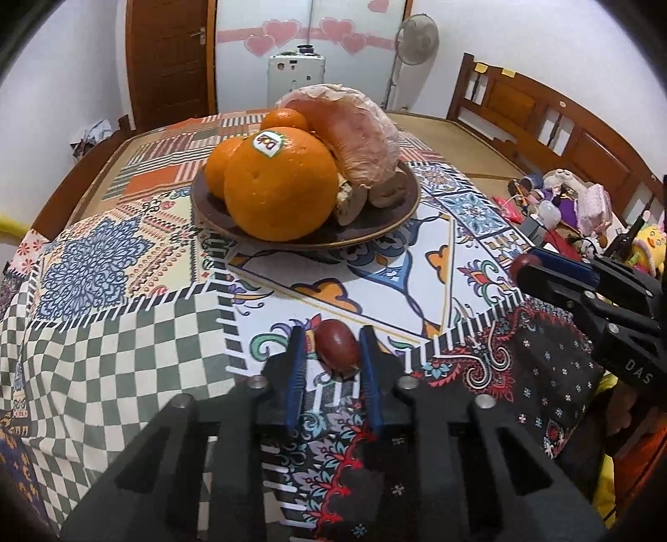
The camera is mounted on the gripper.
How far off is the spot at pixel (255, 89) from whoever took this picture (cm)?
155.2 cm.
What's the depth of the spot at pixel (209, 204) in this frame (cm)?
17.4 cm.
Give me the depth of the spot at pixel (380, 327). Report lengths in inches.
5.5 in.
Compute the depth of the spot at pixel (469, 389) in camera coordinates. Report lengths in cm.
11.5 cm.
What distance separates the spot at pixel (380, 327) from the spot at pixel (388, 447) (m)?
0.067 m.
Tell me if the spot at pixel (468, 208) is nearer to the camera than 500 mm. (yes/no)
Yes.
